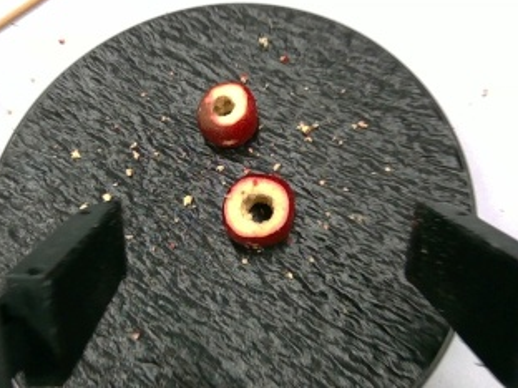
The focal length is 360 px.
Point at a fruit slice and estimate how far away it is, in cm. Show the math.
Pixel: (259, 199)
Edges: (259, 174), (259, 247)
Size in the image = 247 - 174 = 73 px
Actual size ≈ 2.9 cm
Distance from the camera = focal length * actual size / size in the image = 360 * 2.9 / 73 = 14.3 cm
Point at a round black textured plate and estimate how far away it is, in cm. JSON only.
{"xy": [302, 317], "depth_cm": 14.0}
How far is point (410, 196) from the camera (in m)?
0.147
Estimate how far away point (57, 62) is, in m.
0.224
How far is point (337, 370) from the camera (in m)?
0.128
